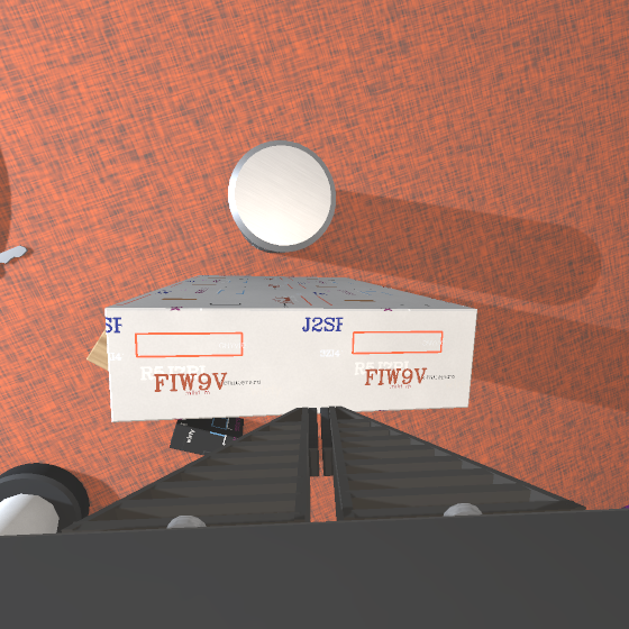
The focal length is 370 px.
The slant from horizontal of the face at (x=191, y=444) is 0 deg.
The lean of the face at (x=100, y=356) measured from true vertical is 90 deg.
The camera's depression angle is 77 deg.
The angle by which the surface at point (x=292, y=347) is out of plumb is 90 deg.
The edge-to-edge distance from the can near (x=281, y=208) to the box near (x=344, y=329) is 21 millimetres.
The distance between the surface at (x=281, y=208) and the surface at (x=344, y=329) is 113 millimetres.
